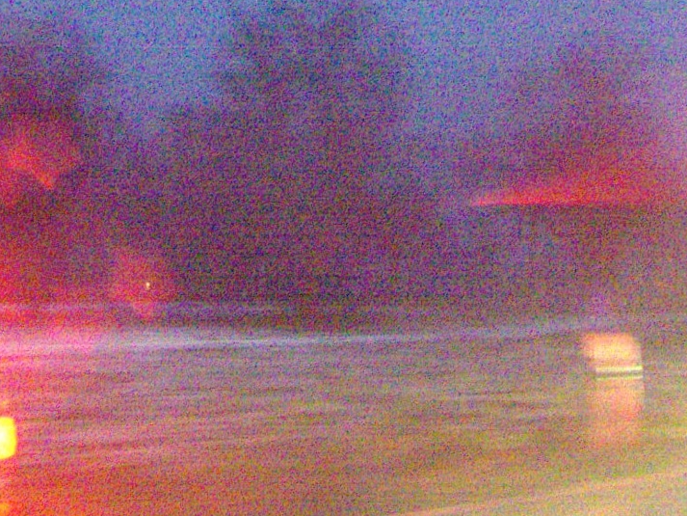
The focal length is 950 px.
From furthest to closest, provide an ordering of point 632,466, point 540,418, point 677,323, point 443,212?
point 443,212
point 677,323
point 540,418
point 632,466

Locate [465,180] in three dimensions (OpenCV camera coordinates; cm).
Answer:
(472, -291, 3798)

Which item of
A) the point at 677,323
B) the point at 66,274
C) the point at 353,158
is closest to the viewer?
the point at 66,274

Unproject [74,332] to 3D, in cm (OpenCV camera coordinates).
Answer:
(-67, 18, 231)

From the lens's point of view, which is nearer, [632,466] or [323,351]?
[632,466]

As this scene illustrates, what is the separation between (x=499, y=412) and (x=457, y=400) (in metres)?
1.20

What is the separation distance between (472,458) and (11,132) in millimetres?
5971

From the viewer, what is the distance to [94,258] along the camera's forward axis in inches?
90.0

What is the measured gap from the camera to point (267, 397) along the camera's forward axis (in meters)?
10.2

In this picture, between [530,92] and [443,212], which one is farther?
[443,212]

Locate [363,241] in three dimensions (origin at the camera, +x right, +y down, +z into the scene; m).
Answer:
(1.12, -0.95, 57.66)

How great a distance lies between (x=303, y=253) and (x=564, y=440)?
19.0 m

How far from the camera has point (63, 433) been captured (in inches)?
89.4

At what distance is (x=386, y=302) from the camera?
2890cm

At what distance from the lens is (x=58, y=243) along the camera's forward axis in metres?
2.28

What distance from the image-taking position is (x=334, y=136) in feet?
71.6

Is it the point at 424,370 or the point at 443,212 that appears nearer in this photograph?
the point at 424,370

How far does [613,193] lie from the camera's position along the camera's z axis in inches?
1286

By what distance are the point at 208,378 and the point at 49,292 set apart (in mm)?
10553

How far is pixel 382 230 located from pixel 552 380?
45.5m

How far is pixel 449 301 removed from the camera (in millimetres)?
28878

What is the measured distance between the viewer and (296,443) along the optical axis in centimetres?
809

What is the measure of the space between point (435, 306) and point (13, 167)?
80.7 feet
